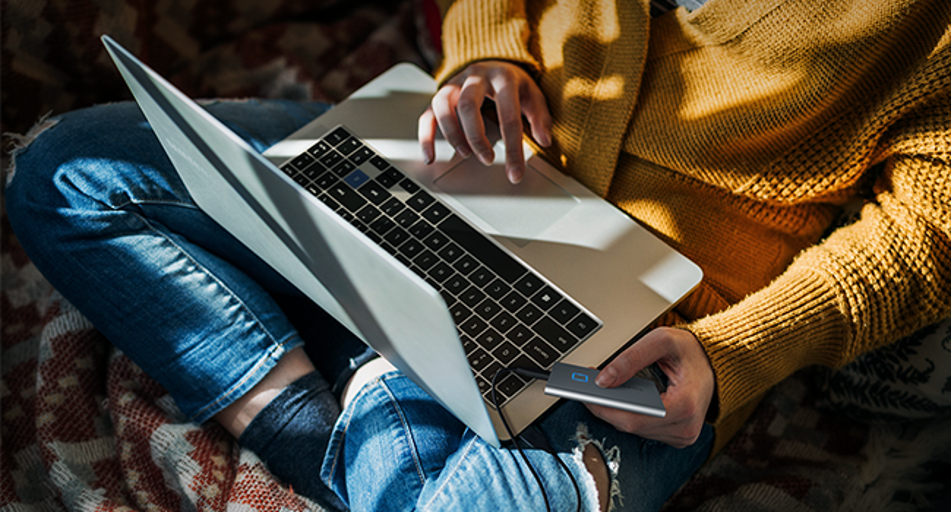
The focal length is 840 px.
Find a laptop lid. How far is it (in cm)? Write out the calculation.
Location: (310, 246)
Edge pixels: (103, 41), (498, 439)
Size in pixels = sqrt((498 - 103)^2 + (439 - 41)^2) = 561 px
True size ≈ 34.9 cm
Depth = focal length * true size / size in pixels = 840 * 34.9 / 561 = 52.3 cm
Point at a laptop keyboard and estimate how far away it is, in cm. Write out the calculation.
Location: (448, 261)
Edge pixels: (313, 147), (559, 357)
Size in pixels = sqrt((559 - 313)^2 + (357 - 147)^2) = 323 px
True size ≈ 25.0 cm
Depth = focal length * true size / size in pixels = 840 * 25.0 / 323 = 65.0 cm
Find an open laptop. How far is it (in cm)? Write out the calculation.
Location: (441, 252)
Edge pixels: (103, 37), (634, 335)
Size in pixels = sqrt((634 - 103)^2 + (335 - 37)^2) = 609 px
True size ≈ 46.0 cm
Depth = focal length * true size / size in pixels = 840 * 46.0 / 609 = 63.4 cm
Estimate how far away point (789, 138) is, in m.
0.65
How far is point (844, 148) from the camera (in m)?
0.63
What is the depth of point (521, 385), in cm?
58.9
